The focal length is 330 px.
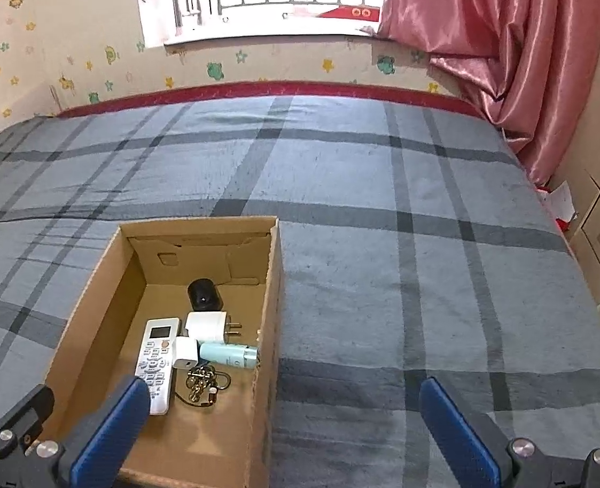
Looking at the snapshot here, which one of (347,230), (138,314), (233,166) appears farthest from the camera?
(233,166)

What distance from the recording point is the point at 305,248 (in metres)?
0.51

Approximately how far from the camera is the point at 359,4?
1.48 meters

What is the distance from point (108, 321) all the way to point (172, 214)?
0.921ft

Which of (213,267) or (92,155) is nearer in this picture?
(213,267)

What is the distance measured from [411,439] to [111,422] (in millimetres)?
318

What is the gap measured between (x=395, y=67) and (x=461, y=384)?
4.026ft

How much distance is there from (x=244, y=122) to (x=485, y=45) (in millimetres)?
975

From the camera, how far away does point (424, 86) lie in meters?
1.19

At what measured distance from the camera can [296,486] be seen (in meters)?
0.26

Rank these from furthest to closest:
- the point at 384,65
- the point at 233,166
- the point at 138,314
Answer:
the point at 384,65 > the point at 233,166 > the point at 138,314

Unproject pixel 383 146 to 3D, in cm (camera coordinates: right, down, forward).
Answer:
(19.7, -23.3, 74.3)

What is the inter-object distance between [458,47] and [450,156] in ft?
2.08

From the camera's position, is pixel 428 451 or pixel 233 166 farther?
pixel 233 166

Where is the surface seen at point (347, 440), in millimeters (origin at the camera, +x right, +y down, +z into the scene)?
(52, 201, 294)

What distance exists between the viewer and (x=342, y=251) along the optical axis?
1.640 feet

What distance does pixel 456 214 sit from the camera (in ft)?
1.87

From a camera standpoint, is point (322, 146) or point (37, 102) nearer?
point (322, 146)

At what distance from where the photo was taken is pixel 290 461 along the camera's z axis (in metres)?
0.28

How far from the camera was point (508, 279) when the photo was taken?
450 millimetres

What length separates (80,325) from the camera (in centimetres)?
29.3

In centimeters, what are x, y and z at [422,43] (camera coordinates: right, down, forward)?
(45.1, -75.3, 99.2)

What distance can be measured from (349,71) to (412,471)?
1334 millimetres
